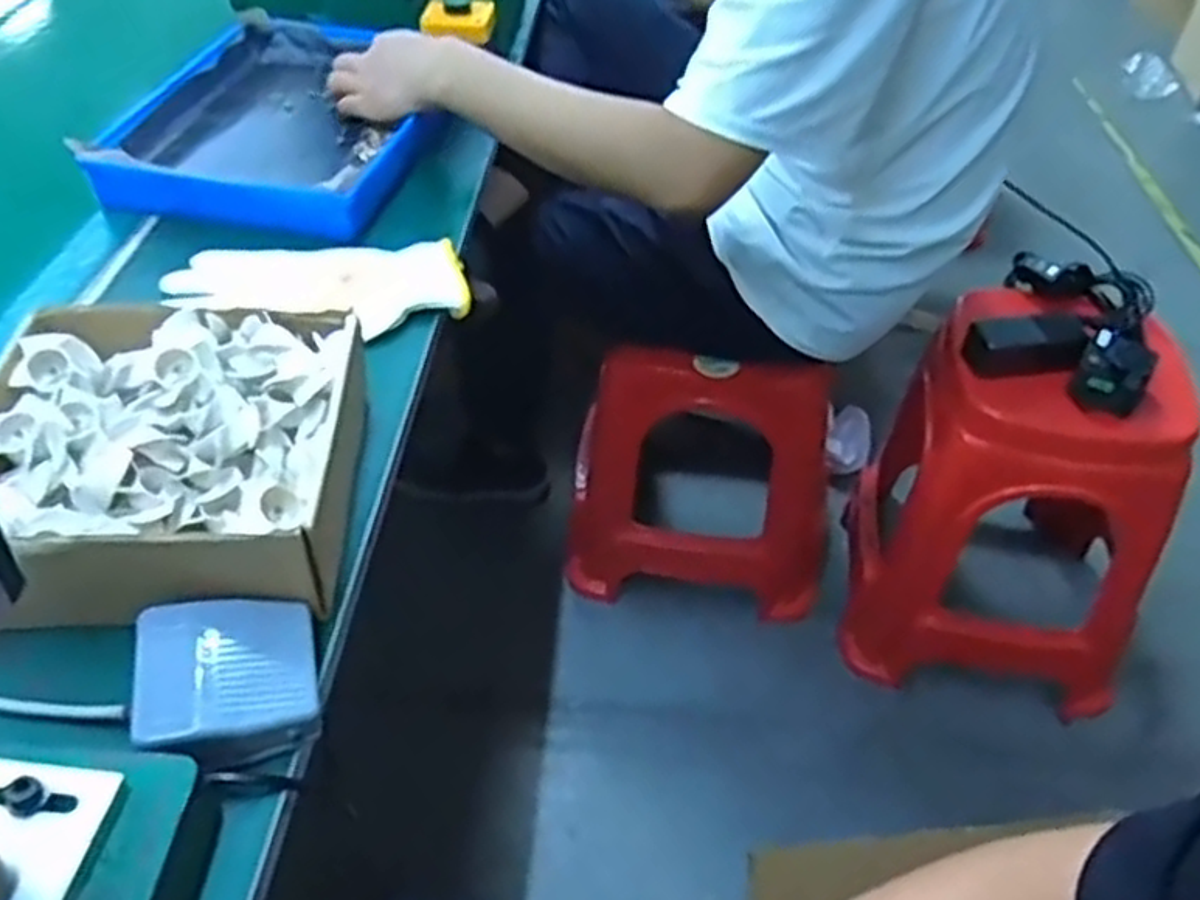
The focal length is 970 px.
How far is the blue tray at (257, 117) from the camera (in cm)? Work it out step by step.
Endpoints: (67, 138), (399, 187)
Real size ≈ 30.6 cm
Size in pixels = sqrt((399 - 67)^2 + (187 - 138)^2) = 336 px
Depth = focal length * real size / size in pixels = 970 * 30.6 / 336 = 88.3 cm
